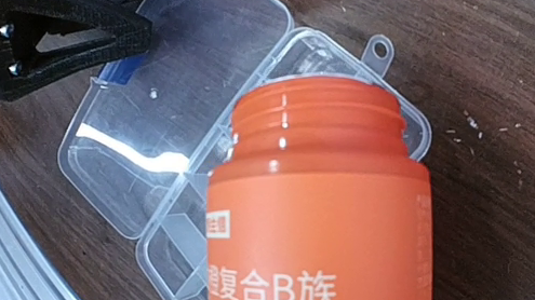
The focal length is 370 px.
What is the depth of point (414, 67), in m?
0.127
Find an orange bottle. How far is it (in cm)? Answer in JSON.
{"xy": [321, 230], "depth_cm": 6.0}
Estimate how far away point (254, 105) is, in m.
0.072
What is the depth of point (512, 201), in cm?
12.0
